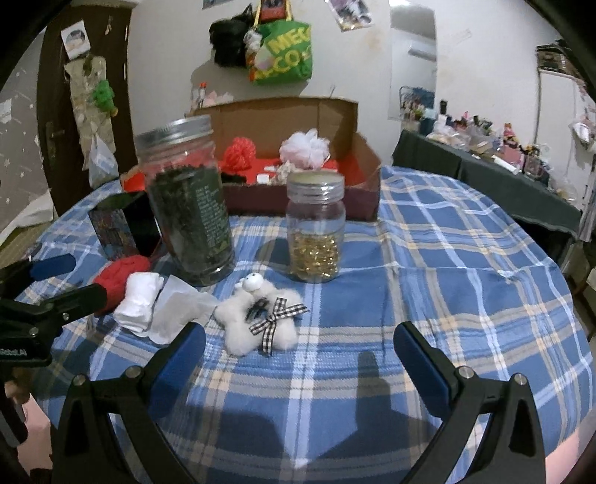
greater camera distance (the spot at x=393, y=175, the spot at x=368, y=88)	the spot at x=368, y=88
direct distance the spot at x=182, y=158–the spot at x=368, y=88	133.0 centimetres
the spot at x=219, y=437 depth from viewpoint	8.7 centimetres
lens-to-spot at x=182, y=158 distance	11.7 centimetres
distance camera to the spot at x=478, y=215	28.4 centimetres
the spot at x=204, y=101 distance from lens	101.2 centimetres
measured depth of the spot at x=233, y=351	12.8 centimetres
